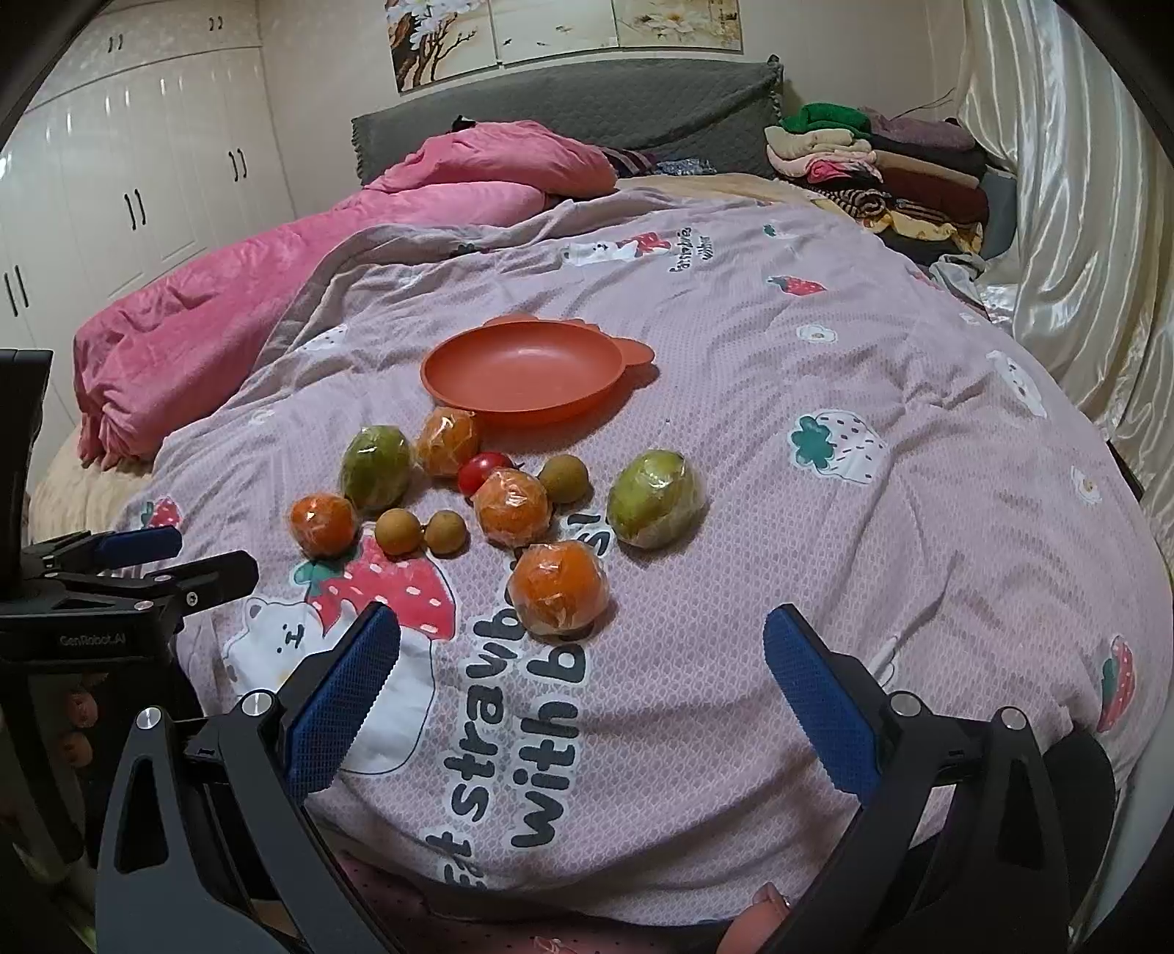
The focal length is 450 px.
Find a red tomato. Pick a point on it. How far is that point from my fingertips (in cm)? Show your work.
Where the fingertips would meet: at (585, 608), depth ≈ 12.9 cm
Red tomato: at (483, 465), depth ≈ 24.7 cm
Ahead = object depth - fingertip depth = 24.7 - 12.9 = 11.8 cm
Right of the fingertips ≈ -5.6 cm
Down from the fingertips ≈ -4.7 cm
Distance = √(ahead² + right² + down²) = √(11.8² + (-5.6)² + (-4.7)²) = 13.9 cm
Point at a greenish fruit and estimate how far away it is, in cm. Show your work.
Position in the image: (658, 494)
Edge pixels: (618, 536), (689, 465)
Size in the image = √((689 - 618)² + (536 - 465)²) = 100 px
True size ≈ 4.7 cm
Distance from the camera = focal length × true size / size in the image = 450 × 4.7 / 100 = 21.1 cm
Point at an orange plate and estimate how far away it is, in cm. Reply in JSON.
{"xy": [519, 369], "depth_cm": 33.8}
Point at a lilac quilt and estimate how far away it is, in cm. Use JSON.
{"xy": [902, 478], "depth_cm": 20.9}
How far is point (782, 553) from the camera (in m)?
0.187
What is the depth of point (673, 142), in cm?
156.0
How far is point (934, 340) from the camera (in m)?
0.302
